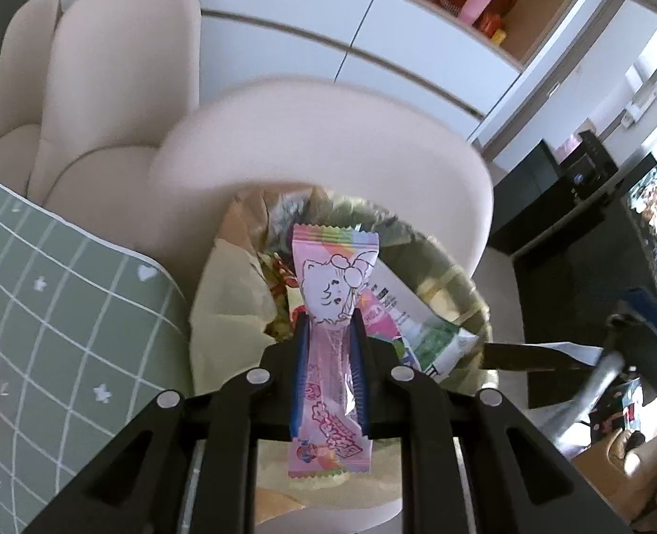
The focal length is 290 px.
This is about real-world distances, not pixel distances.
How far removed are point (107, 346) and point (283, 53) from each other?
0.730m

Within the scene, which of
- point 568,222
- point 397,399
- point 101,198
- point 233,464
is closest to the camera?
point 233,464

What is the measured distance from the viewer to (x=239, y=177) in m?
0.199

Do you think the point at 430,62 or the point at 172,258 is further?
the point at 430,62

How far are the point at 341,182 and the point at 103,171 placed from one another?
678 mm

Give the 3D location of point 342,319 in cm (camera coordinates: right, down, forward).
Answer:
(0.5, 2.1, 11.4)

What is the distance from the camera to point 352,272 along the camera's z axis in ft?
0.384

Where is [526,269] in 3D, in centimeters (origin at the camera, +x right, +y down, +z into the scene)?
(130.7, 3.5, 158.7)

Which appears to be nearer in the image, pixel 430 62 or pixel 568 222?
pixel 430 62

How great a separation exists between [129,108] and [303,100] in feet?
2.001

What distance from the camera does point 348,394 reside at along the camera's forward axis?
111 millimetres

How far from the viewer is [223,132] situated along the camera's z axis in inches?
6.89

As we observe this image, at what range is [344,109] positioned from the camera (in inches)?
8.04

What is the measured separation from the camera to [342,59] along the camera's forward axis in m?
0.583

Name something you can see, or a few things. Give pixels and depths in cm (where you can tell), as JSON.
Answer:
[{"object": "pink candy wrapper", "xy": [334, 280], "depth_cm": 11.7}, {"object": "trash bin", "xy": [452, 280], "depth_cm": 25.1}, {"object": "beige chair", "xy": [329, 139], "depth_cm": 21.4}, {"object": "green grid cloth", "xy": [46, 304]}]

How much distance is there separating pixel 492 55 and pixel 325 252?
747mm

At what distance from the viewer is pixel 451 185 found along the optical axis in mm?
267

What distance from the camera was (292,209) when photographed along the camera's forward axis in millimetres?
226
